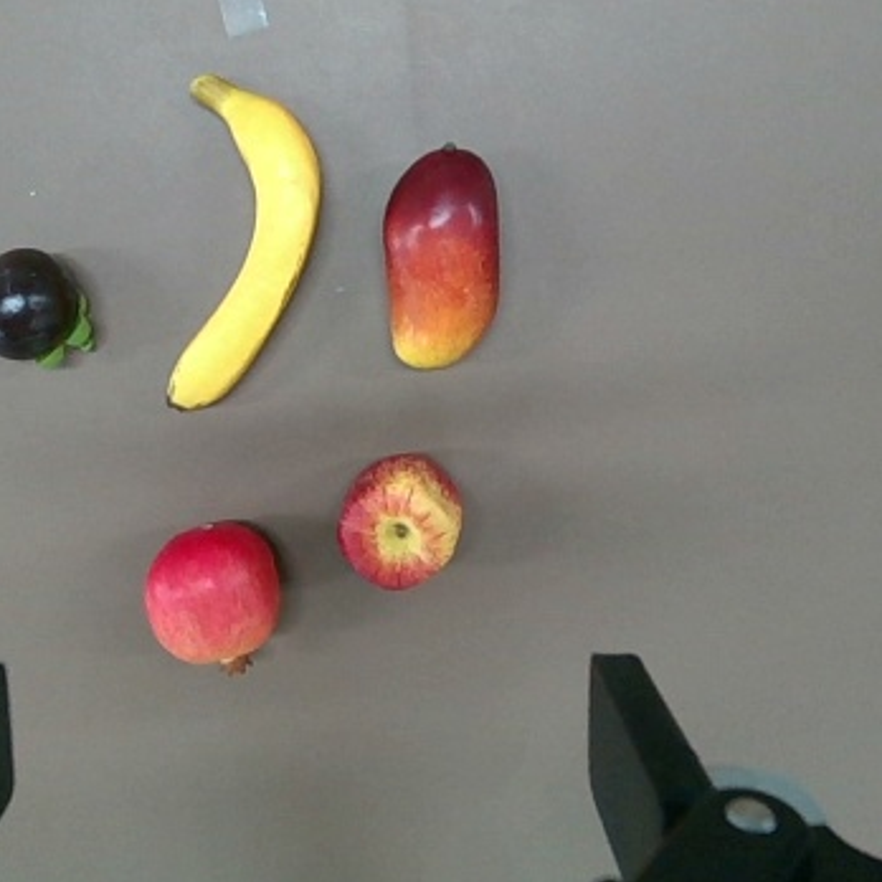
<question>So in this shot, is the red fruit at pixel <211, 579> right or left of the apple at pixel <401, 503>?
(A) right
(B) left</question>
<answer>B</answer>
<question>The banana remains still. In the picture, must the red fruit at pixel <211, 579> travel down or up to get to it?
(A) down
(B) up</question>
<answer>B</answer>
<question>Is the apple narrow enough for the robot's fingers, which open to 10cm?
(A) Yes
(B) No</question>
<answer>A</answer>
<question>What displacement of the banana at pixel <277, 153>, in camera-frame left/right, up/down and forward/back, would make it coincide with the apple at pixel <401, 503>?
(A) left by 6.8cm, then down by 19.0cm, then forward by 0.2cm
(B) left by 6.8cm, then up by 19.0cm, then forward by 0.2cm
(C) right by 6.8cm, then down by 19.0cm, then forward by 0.2cm
(D) right by 6.8cm, then up by 19.0cm, then forward by 0.2cm</question>
<answer>C</answer>
